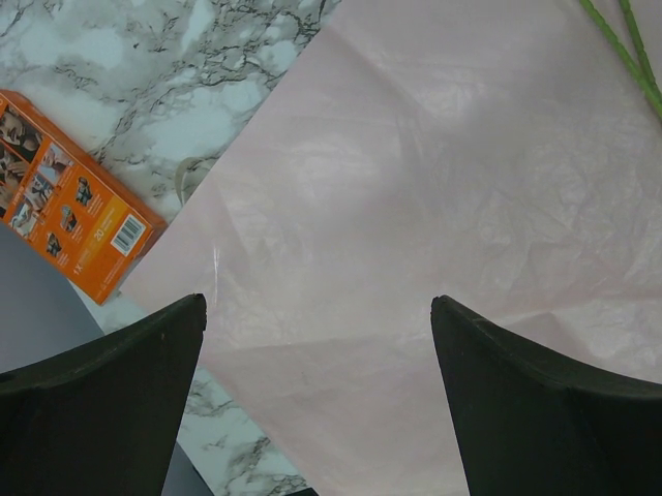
> If I wanted my jaws lined up with the orange box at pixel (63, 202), how far would I slide sideways?
8.8in to the left
> What is the projected distance from the fingertips to the barcode along the approach direction?
5.9in
> Which way is the green stem at pixel (614, 43), left or right of the gripper jaws?
right
> right shift needed to reach the barcode?
no
> how far ahead of the gripper tips is the orange box along its axis
6.8in
